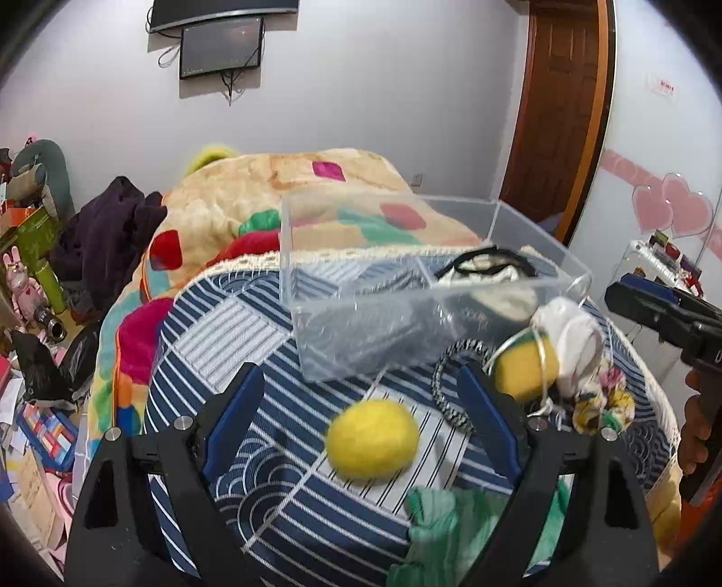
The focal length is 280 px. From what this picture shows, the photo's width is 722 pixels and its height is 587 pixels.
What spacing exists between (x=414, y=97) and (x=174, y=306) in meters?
1.722

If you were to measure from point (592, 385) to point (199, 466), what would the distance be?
0.253 m

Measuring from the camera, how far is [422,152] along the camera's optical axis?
1644mm

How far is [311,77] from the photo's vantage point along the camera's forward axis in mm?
1082

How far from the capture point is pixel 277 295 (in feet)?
0.789

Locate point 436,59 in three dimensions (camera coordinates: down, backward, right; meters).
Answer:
(-1.437, -1.210, 0.461)

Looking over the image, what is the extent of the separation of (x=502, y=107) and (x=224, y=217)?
2166 millimetres

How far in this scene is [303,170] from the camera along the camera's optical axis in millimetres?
653

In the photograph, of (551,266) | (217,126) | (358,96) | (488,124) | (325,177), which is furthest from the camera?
(488,124)

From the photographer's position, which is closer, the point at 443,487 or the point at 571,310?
the point at 443,487

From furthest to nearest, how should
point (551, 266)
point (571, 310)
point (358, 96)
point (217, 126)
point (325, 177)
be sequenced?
point (358, 96) → point (217, 126) → point (325, 177) → point (551, 266) → point (571, 310)

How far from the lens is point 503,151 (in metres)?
1.859

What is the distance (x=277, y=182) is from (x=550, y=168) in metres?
1.903

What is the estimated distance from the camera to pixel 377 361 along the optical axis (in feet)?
0.580

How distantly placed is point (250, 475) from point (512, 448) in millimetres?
134

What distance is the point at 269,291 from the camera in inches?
9.57

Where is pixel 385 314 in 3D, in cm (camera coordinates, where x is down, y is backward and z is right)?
(1.1, -14.7, 1.3)

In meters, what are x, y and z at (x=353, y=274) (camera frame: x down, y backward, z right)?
(-0.019, -0.275, -0.007)

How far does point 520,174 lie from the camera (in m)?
1.779

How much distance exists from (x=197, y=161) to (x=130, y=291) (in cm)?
103.2

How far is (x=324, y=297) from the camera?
0.243 meters

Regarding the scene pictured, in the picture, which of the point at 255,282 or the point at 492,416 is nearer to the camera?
the point at 492,416

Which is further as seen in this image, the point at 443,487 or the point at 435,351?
the point at 435,351
